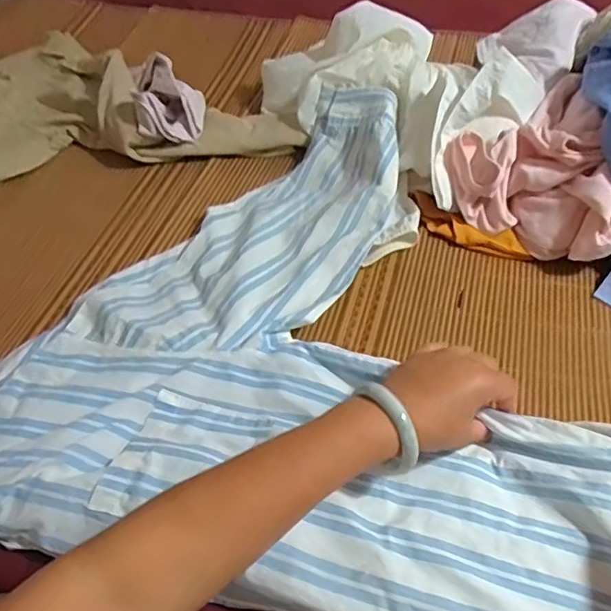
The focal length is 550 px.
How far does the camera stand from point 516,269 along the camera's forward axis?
2.109 feet

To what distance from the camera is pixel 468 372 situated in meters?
0.419

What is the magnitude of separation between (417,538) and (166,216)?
51.8 centimetres

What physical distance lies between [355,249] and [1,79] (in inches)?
25.63

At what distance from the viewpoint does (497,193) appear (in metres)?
0.664

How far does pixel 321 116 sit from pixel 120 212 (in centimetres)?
29.6

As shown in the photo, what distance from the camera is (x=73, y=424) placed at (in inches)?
19.48

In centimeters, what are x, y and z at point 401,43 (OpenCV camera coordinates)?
(13.4, -34.6, 80.6)

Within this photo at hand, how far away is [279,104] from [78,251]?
1.208ft

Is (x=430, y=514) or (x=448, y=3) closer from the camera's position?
(x=430, y=514)

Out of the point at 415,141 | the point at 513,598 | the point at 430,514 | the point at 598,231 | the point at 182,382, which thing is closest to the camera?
the point at 513,598

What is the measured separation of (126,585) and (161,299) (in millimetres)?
354

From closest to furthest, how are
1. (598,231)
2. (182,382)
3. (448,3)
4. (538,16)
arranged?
(182,382)
(598,231)
(538,16)
(448,3)

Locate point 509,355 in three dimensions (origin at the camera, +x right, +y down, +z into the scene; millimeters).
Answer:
(214, 54, 565)

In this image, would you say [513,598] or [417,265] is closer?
[513,598]

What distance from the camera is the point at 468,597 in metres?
0.367

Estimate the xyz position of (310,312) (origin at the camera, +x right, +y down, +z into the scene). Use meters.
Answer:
(0.007, 0.010, 0.577)

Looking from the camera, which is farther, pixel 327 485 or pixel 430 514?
pixel 430 514

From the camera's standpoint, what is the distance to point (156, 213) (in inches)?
29.40

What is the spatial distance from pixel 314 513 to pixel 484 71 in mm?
540

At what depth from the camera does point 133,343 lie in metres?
0.563

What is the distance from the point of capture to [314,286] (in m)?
0.617

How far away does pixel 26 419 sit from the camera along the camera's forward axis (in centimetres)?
51.8
